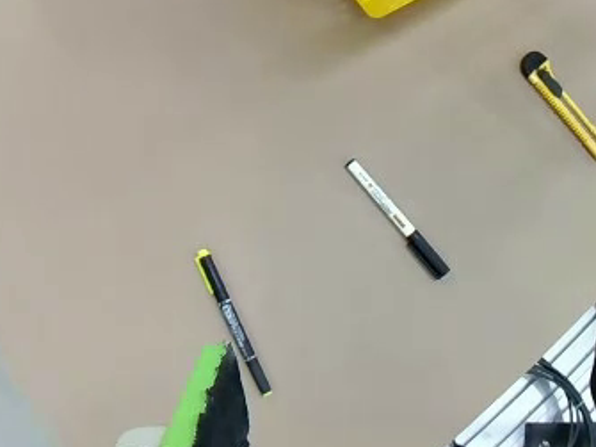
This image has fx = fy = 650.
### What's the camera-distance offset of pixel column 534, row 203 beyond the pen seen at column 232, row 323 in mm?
approximately 86 mm

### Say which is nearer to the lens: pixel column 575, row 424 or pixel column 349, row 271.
pixel column 349, row 271

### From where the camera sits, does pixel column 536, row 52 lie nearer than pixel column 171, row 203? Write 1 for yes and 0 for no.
0

